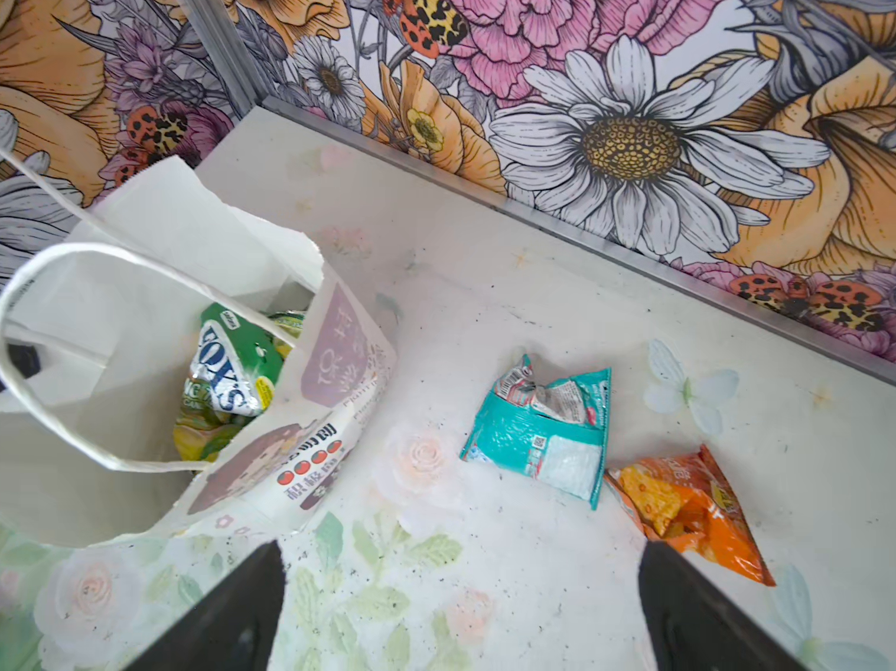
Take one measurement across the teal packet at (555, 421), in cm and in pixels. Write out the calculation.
Physical size ≈ 12.8 cm
Endpoints: (487, 395), (606, 441)
Size in pixels = √((606 - 487)² + (441 - 395)²) = 128 px
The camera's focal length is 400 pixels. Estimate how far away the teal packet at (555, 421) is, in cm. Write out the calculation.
Depth = focal length · physical size / size in pixels = 400 · 12.8 / 128 = 40.0 cm
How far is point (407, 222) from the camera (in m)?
0.57
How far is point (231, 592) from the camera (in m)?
0.07
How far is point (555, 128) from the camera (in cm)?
46.0
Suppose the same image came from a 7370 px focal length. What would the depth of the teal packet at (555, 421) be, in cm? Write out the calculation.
Depth = focal length · physical size / size in pixels = 7370 · 12.8 / 128 = 737.0 cm
